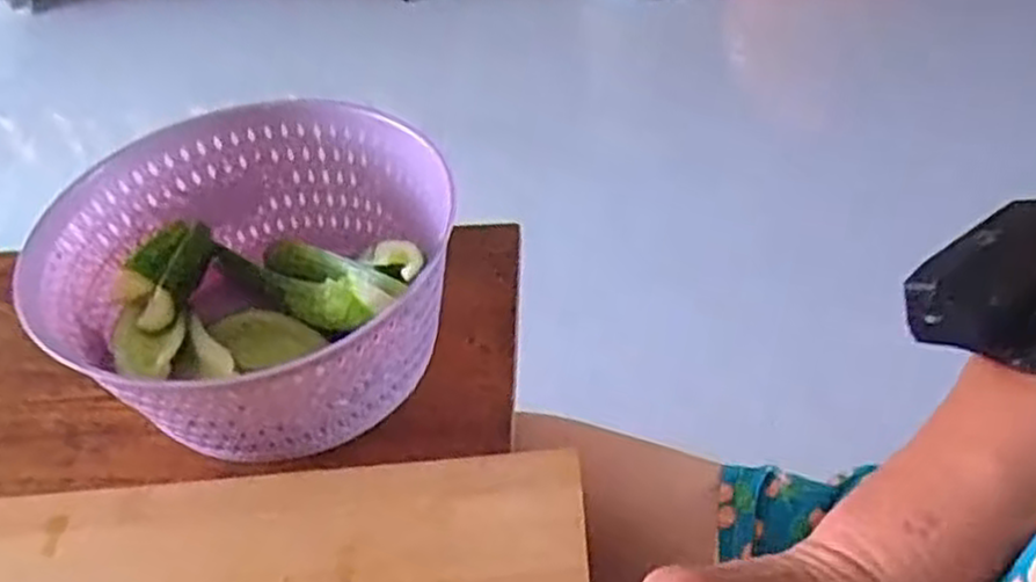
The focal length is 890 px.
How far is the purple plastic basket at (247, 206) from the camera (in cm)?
48.3
